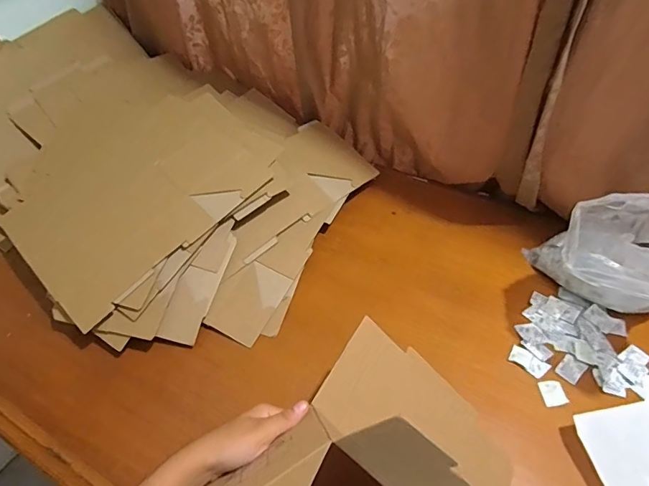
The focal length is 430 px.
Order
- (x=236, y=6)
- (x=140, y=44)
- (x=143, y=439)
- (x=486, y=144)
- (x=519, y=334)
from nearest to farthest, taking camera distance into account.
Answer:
(x=143, y=439), (x=519, y=334), (x=486, y=144), (x=236, y=6), (x=140, y=44)

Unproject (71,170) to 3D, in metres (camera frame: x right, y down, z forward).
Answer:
(-0.470, -0.135, 0.770)

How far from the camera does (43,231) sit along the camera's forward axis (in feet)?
2.306

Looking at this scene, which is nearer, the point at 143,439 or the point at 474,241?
the point at 143,439

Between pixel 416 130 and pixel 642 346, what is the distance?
1.588 ft

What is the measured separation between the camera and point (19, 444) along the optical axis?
1.856 ft

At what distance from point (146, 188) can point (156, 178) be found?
0.078ft

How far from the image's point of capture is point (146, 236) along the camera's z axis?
692 mm

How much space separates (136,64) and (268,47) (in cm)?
32.8

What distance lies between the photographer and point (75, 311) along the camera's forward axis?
0.634m

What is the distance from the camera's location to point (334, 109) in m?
0.938

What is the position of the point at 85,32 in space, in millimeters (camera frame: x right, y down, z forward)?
(-536, -473, 933)

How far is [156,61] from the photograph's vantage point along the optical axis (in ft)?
3.334

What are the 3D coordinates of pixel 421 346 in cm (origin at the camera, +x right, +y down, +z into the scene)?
(14.6, 15.8, 67.3)

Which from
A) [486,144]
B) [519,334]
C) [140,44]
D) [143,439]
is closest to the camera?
[143,439]

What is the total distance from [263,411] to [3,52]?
88.0 centimetres

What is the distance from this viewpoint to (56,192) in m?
0.747

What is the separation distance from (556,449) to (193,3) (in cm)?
100.5

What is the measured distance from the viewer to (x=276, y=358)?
65.6cm

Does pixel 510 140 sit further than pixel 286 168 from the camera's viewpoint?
No

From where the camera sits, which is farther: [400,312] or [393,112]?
[393,112]

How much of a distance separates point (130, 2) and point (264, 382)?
0.899m

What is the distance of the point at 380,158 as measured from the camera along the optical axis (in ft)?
3.172
